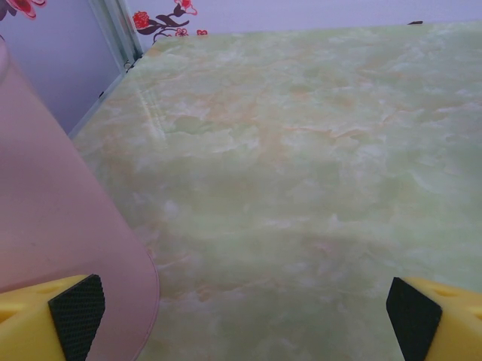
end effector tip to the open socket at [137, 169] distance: no open socket in view
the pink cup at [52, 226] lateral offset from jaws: left 62mm
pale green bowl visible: no
